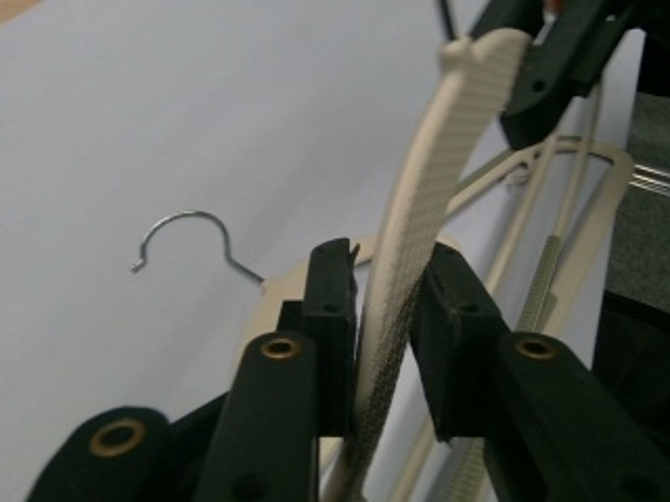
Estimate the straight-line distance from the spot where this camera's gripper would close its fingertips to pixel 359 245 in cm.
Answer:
13.1

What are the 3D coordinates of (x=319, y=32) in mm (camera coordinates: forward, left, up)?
(381, 13, 184)

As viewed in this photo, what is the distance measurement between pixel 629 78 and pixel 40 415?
1.405ft

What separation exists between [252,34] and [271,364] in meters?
0.372

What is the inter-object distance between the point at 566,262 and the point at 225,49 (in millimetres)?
298

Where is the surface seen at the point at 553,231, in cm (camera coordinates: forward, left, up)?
(25.5, -12.3, 1.1)

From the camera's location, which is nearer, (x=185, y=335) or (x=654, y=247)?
(x=185, y=335)

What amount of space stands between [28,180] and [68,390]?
14.8 centimetres

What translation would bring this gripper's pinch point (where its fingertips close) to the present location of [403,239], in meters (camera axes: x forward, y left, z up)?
(-0.031, -0.003, 0.010)

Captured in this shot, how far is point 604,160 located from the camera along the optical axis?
289 millimetres

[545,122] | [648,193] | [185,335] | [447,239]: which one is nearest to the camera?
[545,122]

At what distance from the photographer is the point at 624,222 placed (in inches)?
41.72

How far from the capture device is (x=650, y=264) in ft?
3.277

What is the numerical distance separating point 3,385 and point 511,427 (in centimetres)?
22.7

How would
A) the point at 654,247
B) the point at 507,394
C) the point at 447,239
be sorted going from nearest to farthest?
the point at 507,394, the point at 447,239, the point at 654,247

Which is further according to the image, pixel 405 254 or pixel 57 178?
pixel 57 178

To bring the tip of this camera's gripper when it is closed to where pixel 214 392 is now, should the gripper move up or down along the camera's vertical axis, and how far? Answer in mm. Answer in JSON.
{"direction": "down", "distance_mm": 56}

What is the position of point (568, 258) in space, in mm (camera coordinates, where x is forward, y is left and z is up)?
(243, -126, -4)

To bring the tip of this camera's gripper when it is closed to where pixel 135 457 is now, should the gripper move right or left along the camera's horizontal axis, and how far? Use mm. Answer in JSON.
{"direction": "left", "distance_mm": 33}

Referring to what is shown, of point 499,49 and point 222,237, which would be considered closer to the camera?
point 499,49

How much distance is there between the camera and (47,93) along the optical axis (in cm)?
33.1

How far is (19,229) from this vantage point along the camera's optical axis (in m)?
0.257

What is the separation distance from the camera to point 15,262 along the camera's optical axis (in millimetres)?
244

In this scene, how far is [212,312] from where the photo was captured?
0.227 meters

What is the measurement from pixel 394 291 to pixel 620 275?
1088 mm

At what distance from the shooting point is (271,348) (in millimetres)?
73

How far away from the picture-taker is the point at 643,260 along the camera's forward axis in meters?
1.005
